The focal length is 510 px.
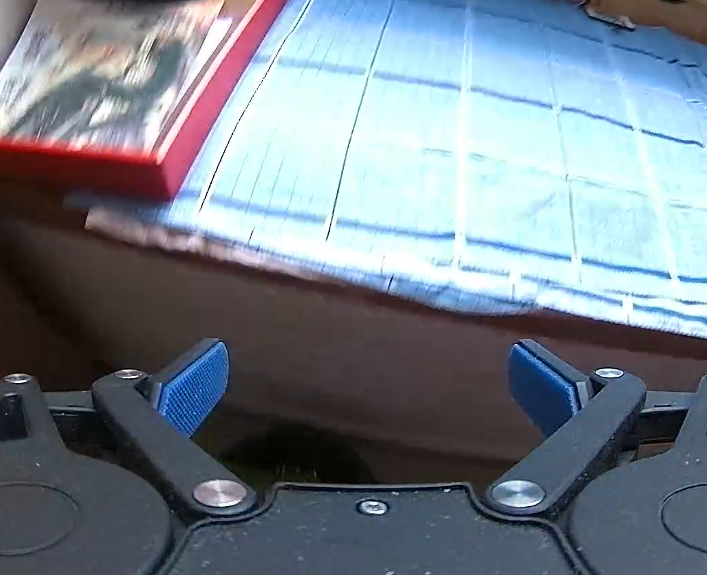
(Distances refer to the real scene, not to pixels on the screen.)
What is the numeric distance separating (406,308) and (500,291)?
0.078m

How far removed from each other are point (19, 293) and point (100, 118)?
329 mm

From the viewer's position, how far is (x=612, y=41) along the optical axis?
24.37 inches

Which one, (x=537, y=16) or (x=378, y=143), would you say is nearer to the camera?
(x=378, y=143)

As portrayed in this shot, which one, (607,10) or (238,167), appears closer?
(238,167)

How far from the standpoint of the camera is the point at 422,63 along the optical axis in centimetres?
53.2

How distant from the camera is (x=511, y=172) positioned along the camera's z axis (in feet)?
1.479

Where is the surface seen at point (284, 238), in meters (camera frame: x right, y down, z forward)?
(-0.055, -0.038, 0.398)

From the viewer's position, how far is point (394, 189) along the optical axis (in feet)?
1.412

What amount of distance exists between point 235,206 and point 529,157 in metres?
0.281

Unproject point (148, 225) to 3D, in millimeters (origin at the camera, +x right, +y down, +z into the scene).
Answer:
(-170, -48, 395)

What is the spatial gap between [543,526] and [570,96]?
1.899ft

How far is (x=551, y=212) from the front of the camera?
1.409ft

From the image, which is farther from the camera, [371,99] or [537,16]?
[537,16]

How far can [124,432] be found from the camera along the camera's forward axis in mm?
77

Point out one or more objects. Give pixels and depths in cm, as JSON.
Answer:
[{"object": "magazine", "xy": [89, 80], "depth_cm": 41.6}, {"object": "blue blanket", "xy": [478, 133], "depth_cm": 47.5}, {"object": "red tray", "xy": [238, 45], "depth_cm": 46.9}]

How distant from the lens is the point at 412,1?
0.615 metres

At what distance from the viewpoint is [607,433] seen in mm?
75
